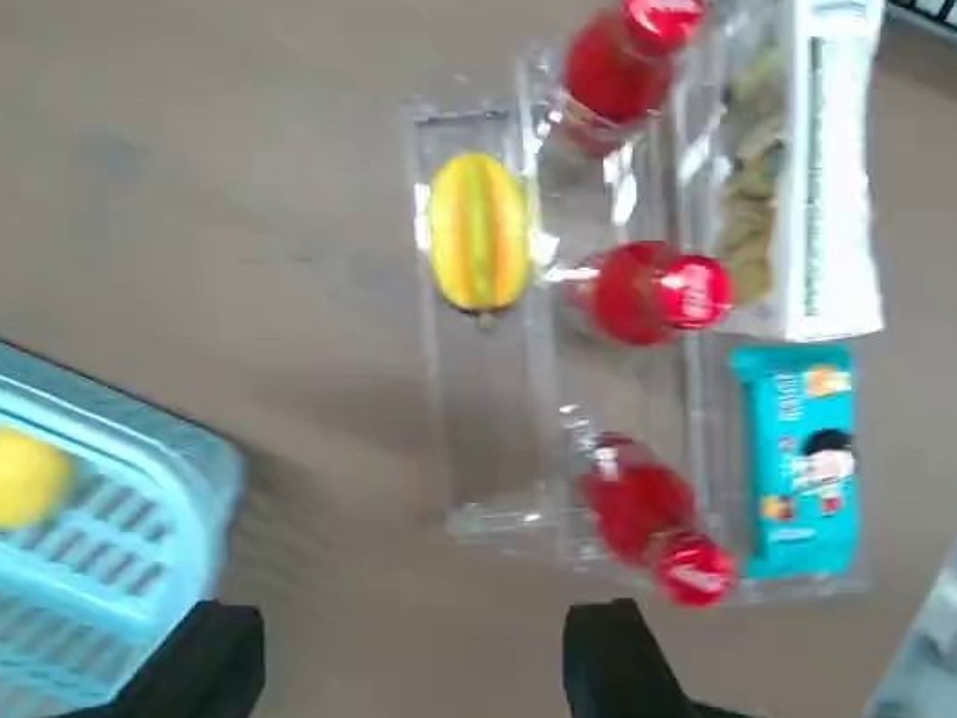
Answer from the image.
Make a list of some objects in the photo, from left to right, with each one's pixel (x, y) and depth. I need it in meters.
- yellow toy fruit: [478, 226], 0.449 m
- clear plastic tray: [520, 405], 0.531 m
- red Coca-Cola bottle: [642, 509], 0.330 m
- red Coca-Cola bottle: [644, 292], 0.289 m
- blue snack packet: [797, 400], 0.339 m

